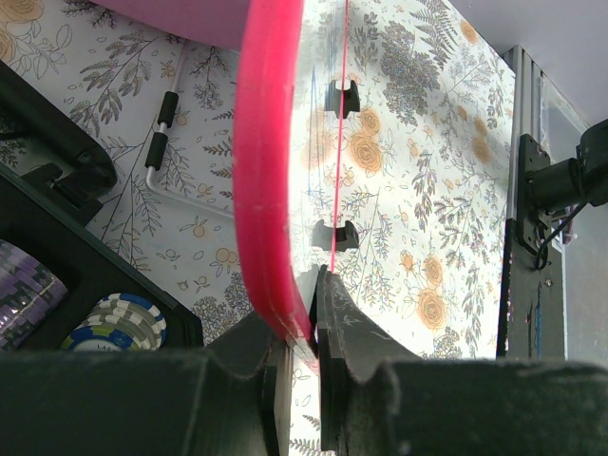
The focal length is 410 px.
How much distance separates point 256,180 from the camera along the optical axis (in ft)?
0.202

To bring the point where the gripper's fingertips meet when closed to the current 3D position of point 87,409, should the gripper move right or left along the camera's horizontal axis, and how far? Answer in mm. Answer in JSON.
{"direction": "left", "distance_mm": 19}

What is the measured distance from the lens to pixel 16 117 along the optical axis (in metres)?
0.234

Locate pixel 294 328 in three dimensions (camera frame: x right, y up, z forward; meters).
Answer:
(-0.002, -0.021, 0.085)

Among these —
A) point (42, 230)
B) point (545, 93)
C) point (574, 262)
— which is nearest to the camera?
point (42, 230)

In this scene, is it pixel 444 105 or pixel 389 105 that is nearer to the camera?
pixel 389 105

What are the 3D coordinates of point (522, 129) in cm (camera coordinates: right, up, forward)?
(34.4, 15.5, 63.2)

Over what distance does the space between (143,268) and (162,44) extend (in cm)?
17.8

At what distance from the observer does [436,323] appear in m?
0.403

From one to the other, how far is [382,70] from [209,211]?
0.289 metres

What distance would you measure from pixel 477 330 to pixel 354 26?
36.8 centimetres

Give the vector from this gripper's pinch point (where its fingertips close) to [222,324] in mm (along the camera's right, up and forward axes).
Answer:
(-58, -47, 136)

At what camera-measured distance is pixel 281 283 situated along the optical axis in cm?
7.2

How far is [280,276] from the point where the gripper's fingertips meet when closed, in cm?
7.9

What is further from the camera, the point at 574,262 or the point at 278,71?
the point at 574,262

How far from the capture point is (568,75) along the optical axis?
753 mm

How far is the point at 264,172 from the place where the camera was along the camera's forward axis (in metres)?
0.061

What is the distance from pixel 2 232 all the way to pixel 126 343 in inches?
2.97

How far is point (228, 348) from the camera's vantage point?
0.078 m

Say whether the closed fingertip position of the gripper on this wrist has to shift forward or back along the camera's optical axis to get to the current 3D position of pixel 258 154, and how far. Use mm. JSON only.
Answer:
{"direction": "back", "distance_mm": 88}

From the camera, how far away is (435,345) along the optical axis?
1.290 ft

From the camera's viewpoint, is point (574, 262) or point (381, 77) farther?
point (574, 262)

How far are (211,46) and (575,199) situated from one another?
19.28 inches

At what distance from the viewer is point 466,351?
0.416m

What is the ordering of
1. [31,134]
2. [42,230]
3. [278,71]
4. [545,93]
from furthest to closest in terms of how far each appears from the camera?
[545,93] > [31,134] > [42,230] > [278,71]

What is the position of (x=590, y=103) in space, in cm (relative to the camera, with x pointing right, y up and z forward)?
(56.9, 24.8, 78.9)

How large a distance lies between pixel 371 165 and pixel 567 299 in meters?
0.371
